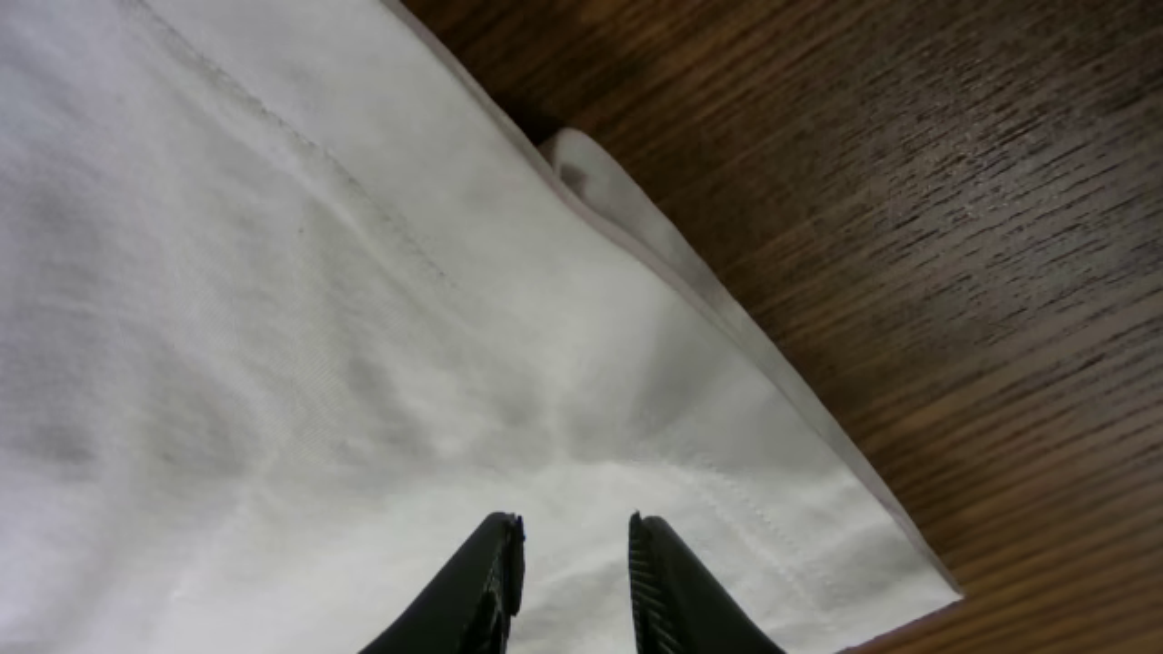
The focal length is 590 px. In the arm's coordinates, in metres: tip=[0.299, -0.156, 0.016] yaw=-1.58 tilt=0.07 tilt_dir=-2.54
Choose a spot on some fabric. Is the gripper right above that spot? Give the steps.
Fabric: at (349, 347)
Where the gripper would land: (571, 445)
Error right in the picture ≈ -0.040 m
Error up in the picture ≈ 0.022 m
Picture right, in the arm's axes = (cos(yaw), sin(yaw)) = (cos(-1.58), sin(-1.58)) = (-0.009, -1.000)
Picture up, in the arm's axes = (-sin(yaw), cos(yaw)) = (1.000, -0.009)
Move = error right × picture right + error up × picture up = -0.040 × (-0.009, -1.000) + 0.022 × (1.000, -0.009) = (0.022, 0.040) m
Goal = tip + move = (0.299, -0.156) + (0.022, 0.040) = (0.321, -0.116) m
Distance to move = √(0.022² + 0.040²) = 0.046 m
Lined up (within 0.02 m)? 0.046 ≥ 0.02, so no
